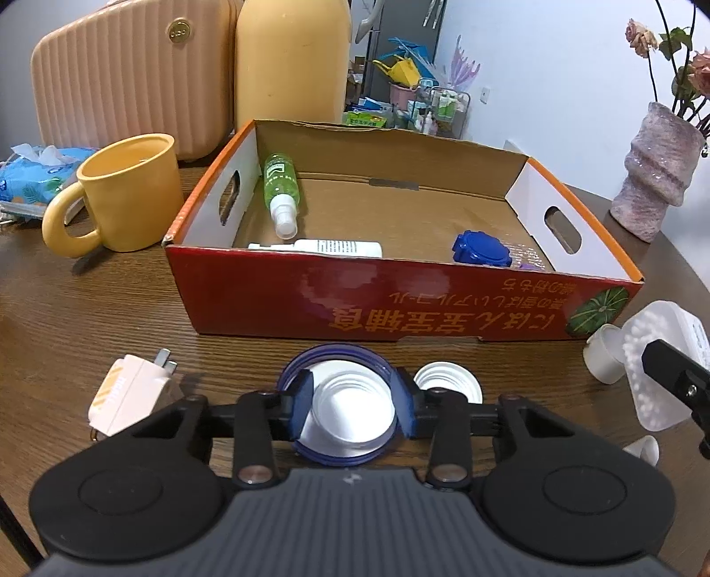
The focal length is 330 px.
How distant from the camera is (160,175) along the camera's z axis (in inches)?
8.78

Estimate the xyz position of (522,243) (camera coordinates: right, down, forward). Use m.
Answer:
(0.181, -0.056, 0.320)

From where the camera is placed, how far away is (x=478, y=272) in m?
0.16

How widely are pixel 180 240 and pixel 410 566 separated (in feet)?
0.56

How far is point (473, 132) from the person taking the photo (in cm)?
159.0

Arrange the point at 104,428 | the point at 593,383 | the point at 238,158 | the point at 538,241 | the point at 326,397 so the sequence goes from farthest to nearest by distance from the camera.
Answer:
the point at 538,241 > the point at 238,158 > the point at 593,383 > the point at 326,397 > the point at 104,428

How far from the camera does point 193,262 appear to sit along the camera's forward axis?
15.0 centimetres

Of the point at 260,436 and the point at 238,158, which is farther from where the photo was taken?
the point at 238,158

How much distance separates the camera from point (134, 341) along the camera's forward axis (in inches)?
7.22

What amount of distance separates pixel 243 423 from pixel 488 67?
1.94 meters

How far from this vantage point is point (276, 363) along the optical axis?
0.19 meters

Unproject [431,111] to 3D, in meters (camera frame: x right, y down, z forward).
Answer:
(0.455, -1.074, 1.679)

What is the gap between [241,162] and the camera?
27.1 cm

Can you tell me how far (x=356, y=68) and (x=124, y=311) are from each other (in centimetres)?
372.5

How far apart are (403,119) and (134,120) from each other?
2187 millimetres

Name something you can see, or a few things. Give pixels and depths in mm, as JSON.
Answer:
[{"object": "blue-rimmed lid", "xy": [324, 367], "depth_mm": 169}, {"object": "box", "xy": [399, 306], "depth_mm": 181}]

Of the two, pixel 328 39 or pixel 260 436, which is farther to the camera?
pixel 328 39

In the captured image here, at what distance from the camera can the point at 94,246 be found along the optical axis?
227 millimetres
